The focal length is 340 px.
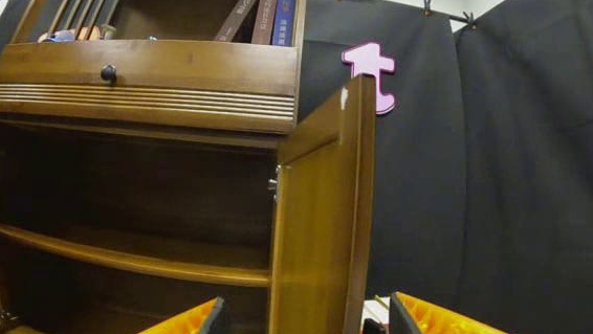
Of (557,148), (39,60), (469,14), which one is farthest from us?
(469,14)

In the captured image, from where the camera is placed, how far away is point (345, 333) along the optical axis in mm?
175

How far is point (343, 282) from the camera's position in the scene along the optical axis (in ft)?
0.612

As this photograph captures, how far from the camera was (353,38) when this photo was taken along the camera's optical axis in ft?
3.599

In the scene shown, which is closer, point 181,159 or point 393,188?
point 181,159

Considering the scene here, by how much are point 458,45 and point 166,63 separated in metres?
1.227

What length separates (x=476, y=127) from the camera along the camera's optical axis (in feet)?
3.488

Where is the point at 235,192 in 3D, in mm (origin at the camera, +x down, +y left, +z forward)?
(68, 144, 771)

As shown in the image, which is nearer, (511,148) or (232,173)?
(232,173)

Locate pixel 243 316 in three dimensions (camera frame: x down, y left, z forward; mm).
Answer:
(429, 133, 755)

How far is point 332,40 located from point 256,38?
45.9 cm

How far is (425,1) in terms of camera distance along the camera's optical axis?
120.6 cm

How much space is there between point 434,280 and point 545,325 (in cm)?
43.1

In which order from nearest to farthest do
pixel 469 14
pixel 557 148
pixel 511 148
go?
1. pixel 557 148
2. pixel 511 148
3. pixel 469 14

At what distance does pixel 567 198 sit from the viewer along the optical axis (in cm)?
65.1

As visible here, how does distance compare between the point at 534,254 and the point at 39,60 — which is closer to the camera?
the point at 39,60

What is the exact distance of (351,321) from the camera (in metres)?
0.176

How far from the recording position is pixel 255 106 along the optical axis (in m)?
0.468

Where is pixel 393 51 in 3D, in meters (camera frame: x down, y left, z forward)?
(-0.473, -0.354, 1.112)

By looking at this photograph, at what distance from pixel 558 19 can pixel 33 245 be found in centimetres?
145.1

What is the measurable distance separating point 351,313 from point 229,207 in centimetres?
61.9

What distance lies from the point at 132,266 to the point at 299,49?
0.460m

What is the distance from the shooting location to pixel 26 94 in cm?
42.6
